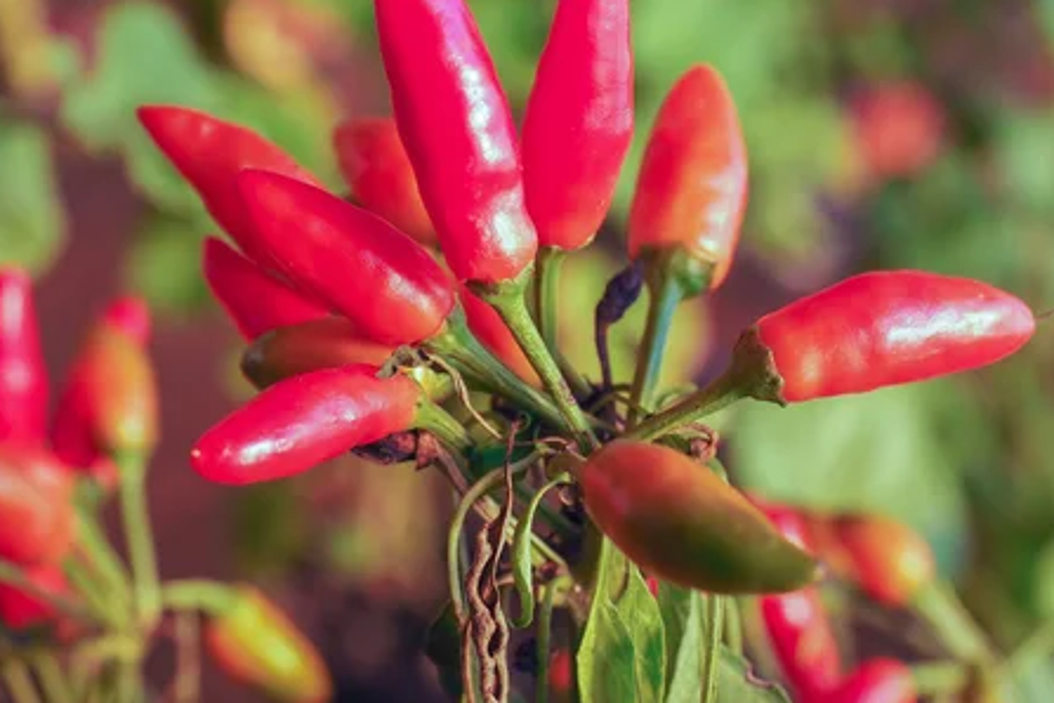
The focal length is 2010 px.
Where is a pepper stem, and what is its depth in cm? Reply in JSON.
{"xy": [538, 352], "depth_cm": 25.1}
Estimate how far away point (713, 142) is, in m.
0.273
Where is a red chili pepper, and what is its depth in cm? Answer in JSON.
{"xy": [446, 102], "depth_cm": 24.7}
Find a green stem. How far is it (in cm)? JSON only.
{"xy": [140, 534], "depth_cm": 31.5}
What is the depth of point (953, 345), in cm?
25.6
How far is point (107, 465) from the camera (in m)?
0.321
